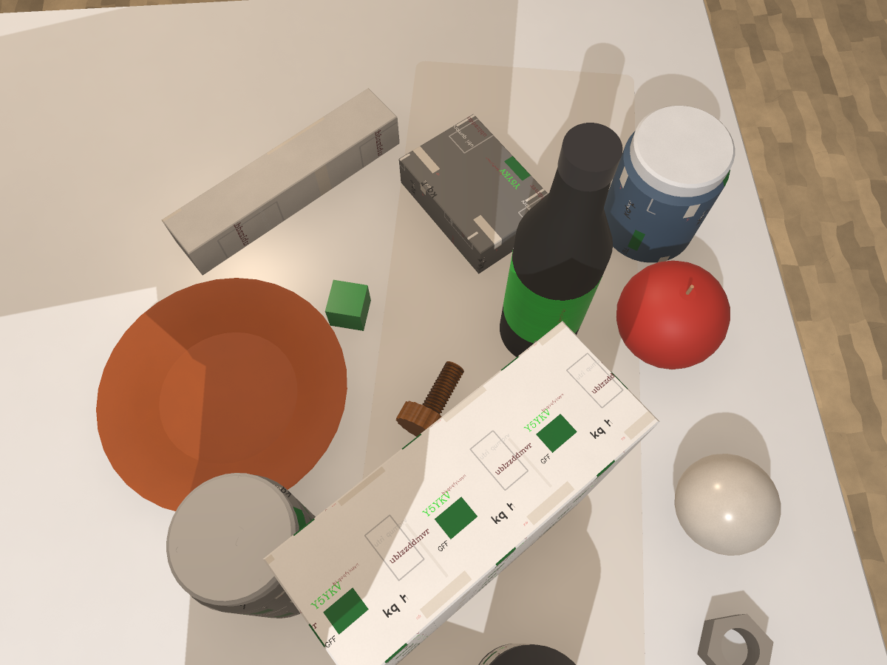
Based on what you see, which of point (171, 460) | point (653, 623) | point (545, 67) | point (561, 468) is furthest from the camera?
point (545, 67)

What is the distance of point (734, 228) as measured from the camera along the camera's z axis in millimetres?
612

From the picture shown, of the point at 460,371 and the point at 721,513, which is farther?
the point at 460,371

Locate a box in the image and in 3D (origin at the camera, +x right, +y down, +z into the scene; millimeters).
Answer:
(283, 181), at (-129, -122, 587)

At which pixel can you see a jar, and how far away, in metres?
(234, 544), 0.376 metres

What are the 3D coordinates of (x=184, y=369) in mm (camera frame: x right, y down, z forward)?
(-199, 28, 560)

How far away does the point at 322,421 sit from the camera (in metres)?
0.53

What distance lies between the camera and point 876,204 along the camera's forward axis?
1375 mm

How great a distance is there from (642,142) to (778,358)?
20.3 centimetres

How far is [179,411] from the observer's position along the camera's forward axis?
0.55 meters

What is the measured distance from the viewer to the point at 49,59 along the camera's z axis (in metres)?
0.68

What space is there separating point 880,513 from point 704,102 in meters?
0.83

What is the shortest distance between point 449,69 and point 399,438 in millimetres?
353

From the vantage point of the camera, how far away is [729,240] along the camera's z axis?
0.61 m

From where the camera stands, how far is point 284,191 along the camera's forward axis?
0.58 meters

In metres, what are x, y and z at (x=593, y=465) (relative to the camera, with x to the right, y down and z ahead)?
(0.064, 0.057, 0.312)

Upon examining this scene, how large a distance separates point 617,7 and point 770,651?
575 mm

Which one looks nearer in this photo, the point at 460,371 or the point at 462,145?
the point at 460,371

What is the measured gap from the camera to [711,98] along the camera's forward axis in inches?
26.20
